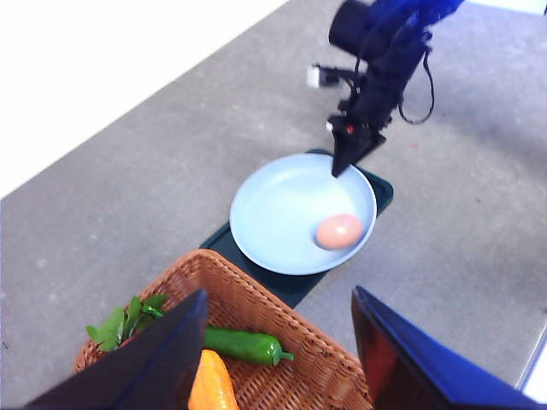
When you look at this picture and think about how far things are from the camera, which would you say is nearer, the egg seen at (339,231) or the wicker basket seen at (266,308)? The wicker basket.
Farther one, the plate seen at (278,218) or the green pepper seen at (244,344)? The farther one is the plate.
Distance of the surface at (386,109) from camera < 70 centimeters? yes
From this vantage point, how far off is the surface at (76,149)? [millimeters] 766 millimeters or so.
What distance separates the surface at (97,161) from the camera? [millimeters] Approximately 734 millimeters.
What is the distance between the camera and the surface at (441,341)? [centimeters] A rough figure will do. Around 44 centimeters.
